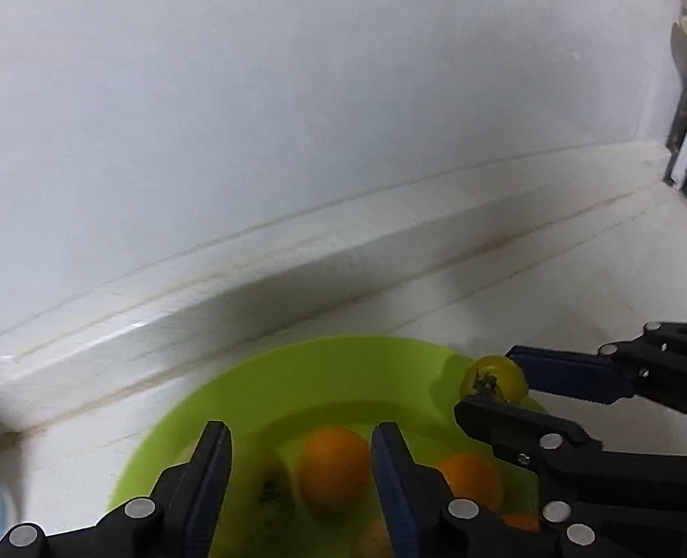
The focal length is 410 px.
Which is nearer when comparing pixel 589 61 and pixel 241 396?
pixel 241 396

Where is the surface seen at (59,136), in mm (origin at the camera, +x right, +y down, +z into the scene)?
(-105, -59, 121)

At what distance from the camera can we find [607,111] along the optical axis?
288 millimetres

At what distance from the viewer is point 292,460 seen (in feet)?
0.56

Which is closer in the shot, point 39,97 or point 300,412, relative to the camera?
point 39,97

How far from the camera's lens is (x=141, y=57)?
12.1 cm

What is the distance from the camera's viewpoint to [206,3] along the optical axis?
12.0 centimetres

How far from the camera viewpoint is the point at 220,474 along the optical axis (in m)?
0.09

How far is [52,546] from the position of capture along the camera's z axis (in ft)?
0.18

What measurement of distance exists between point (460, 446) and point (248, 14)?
20.6cm

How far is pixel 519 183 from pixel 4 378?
0.35 m

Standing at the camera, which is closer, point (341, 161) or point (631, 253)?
point (341, 161)

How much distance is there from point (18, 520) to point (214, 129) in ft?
0.73

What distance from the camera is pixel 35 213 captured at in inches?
5.20

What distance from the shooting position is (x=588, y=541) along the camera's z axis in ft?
0.20

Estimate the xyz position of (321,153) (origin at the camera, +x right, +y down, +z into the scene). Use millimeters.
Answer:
(-9, -61, 191)

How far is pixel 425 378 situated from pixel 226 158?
0.14m

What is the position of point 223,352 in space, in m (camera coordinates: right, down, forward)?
(-0.067, 0.041, 0.218)

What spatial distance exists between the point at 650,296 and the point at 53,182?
0.39 meters

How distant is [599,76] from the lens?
0.25 m

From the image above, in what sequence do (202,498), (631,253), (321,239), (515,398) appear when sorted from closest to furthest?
1. (202,498)
2. (515,398)
3. (321,239)
4. (631,253)

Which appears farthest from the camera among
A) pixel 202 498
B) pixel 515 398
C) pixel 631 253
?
pixel 631 253

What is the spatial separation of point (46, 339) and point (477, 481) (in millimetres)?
212
